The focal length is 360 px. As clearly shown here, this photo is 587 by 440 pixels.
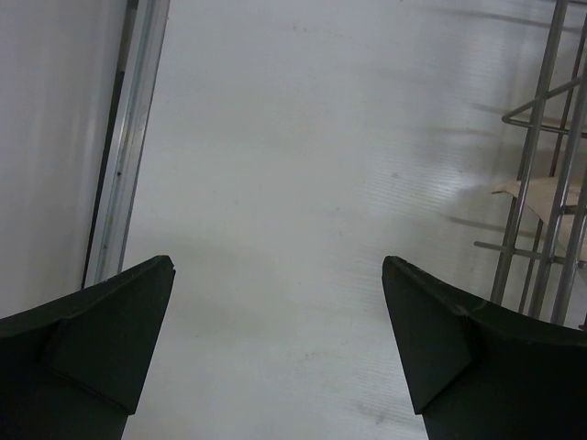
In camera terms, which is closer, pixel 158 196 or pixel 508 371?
pixel 508 371

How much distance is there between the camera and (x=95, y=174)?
0.396 m

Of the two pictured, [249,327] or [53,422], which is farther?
[249,327]

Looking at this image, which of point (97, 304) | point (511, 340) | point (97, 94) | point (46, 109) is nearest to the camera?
point (511, 340)

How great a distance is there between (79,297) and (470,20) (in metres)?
0.389

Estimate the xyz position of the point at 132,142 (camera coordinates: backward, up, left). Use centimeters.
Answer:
(-37.0, 8.6, 16.9)

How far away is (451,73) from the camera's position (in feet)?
1.102

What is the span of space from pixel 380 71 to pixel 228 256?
0.228 metres

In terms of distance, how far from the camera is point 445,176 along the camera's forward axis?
339 millimetres

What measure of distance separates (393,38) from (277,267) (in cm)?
24.4

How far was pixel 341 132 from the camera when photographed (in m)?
0.342

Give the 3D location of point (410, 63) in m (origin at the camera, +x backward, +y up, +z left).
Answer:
(-0.337, 0.153, -0.109)

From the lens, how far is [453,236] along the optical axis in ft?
1.116

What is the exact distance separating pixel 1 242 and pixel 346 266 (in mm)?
298

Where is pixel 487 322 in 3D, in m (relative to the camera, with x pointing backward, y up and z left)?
(-0.079, -0.022, -0.043)

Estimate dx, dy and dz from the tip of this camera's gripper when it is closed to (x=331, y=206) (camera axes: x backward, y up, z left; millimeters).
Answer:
(-195, 34, -40)

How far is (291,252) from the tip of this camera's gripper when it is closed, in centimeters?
19.8

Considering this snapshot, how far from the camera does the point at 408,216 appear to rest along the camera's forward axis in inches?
13.45

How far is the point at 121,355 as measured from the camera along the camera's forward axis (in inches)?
4.04

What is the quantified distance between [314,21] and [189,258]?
257mm

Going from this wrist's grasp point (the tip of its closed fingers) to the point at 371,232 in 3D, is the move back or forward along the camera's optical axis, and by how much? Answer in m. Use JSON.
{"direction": "forward", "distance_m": 0.194}

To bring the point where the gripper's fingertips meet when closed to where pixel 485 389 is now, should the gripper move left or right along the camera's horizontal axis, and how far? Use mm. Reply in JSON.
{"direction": "right", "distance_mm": 45}

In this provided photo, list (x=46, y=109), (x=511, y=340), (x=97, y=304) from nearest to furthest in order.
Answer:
(x=511, y=340) < (x=97, y=304) < (x=46, y=109)

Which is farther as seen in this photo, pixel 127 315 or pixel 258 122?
pixel 258 122

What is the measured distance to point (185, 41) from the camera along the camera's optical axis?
345 millimetres

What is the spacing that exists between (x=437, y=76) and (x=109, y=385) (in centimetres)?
35.4

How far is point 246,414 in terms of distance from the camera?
35.4 cm
